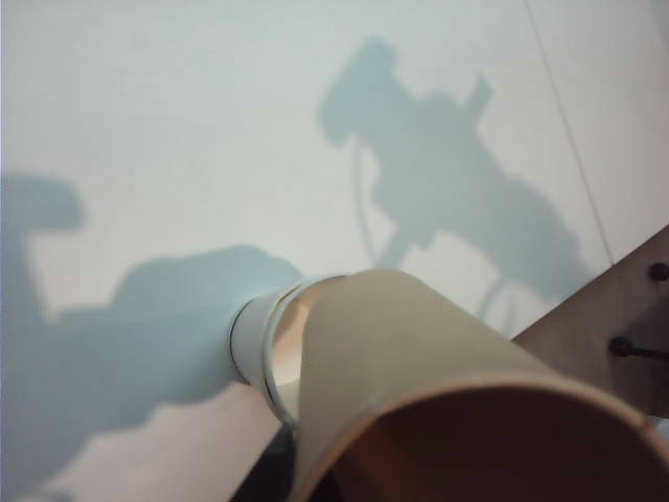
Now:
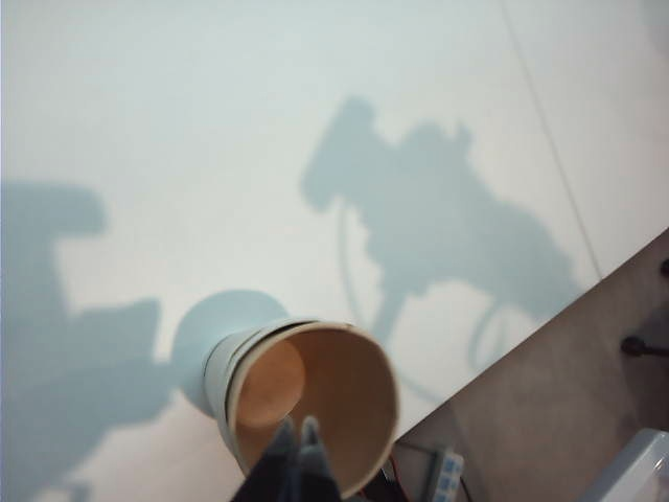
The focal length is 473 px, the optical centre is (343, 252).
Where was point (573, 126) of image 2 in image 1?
[584, 111]
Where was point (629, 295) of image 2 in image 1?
[618, 296]
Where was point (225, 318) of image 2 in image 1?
[244, 277]
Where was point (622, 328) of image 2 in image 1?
[610, 329]
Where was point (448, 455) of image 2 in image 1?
hidden
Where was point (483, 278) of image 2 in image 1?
[494, 255]
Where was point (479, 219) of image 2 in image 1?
[492, 196]
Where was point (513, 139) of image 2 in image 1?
[528, 120]
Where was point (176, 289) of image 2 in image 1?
[196, 245]
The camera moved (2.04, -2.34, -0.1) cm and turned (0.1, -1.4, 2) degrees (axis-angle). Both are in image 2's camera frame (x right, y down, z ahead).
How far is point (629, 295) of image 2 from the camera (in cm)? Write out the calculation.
In image 1: (618, 296)
Lens distortion: small
Without the rotation = (618, 296) rotated by (-0.1, 1.4, -2) degrees = (635, 288)
Disparity in y = 288 - 295 = -7 px, too small to triangulate
Depth ≈ 153.9 cm
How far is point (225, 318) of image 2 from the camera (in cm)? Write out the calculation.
In image 1: (244, 277)
Lens distortion: small
Without the rotation = (244, 277) rotated by (-0.1, 1.4, -2) degrees = (257, 281)
Disparity in y = 281 - 318 = -37 px
Pixels from centre = 281 - 252 = 29 px
Depth = (focal length · move down - pixels from centre · move ahead) / disparity = (473 · (-2.34) - 29 · (-0.1)) / (-37) = (-1106.82 - (-2.9)) / (-37) = -1103.92 / (-37) = 29.8 cm
